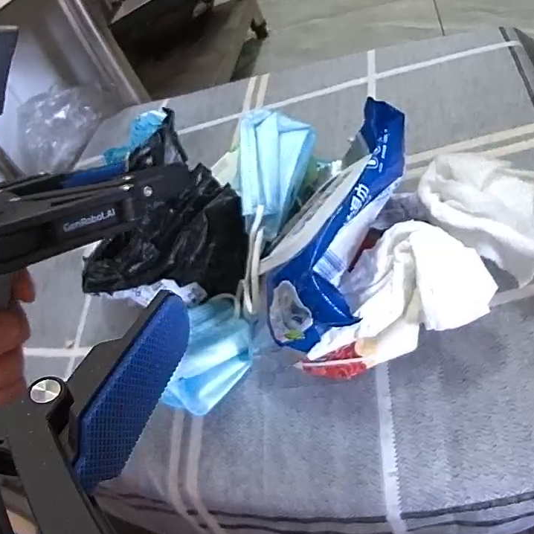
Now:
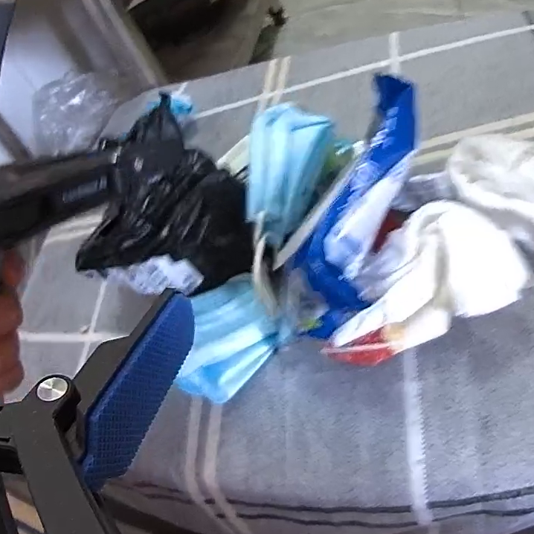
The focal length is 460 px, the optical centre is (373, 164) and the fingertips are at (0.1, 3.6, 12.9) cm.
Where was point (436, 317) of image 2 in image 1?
[407, 332]
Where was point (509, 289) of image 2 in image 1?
[480, 304]
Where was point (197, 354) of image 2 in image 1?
[178, 368]
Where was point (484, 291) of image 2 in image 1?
[456, 305]
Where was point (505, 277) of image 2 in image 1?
[478, 291]
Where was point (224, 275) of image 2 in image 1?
[215, 290]
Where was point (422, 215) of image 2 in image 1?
[393, 234]
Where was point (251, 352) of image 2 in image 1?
[229, 367]
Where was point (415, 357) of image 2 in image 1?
[387, 373]
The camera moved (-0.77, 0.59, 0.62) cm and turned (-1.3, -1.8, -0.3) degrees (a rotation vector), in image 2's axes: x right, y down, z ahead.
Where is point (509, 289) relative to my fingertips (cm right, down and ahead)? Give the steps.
In image 1: (480, 304)
Lens distortion: too large to triangulate
Depth ≈ 19.8 cm
Right of the camera ≈ 6.2 cm
Down from the camera ≈ 5.7 cm
Offset = (right, down, depth) − fingertips = (6.2, 5.7, 19.8) − (0.1, 3.6, 12.9) = (6.1, 2.1, 6.9) cm
Between the fingers? no
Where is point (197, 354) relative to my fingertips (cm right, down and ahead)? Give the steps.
In image 1: (178, 368)
Lens distortion: too large to triangulate
Depth ≈ 22.2 cm
Right of the camera ≈ -9.6 cm
Down from the camera ≈ 10.3 cm
Offset = (right, down, depth) − fingertips = (-9.6, 10.3, 22.2) − (0.1, 3.6, 12.9) = (-9.7, 6.7, 9.3) cm
Between the fingers? no
